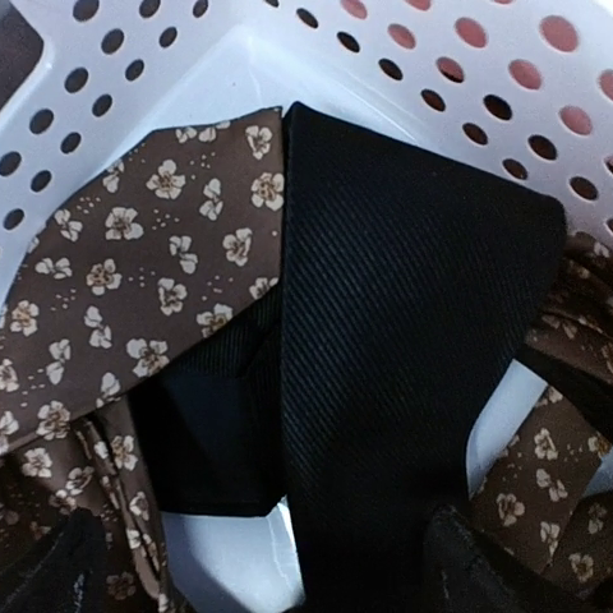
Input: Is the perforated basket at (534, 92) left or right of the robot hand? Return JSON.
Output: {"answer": "right"}
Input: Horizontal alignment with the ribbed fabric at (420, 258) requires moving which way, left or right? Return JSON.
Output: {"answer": "right"}
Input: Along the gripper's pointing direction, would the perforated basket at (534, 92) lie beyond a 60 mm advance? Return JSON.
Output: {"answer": false}
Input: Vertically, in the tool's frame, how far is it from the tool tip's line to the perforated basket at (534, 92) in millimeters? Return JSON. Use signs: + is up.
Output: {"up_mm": 100}
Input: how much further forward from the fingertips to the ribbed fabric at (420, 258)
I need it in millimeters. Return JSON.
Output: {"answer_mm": 16}
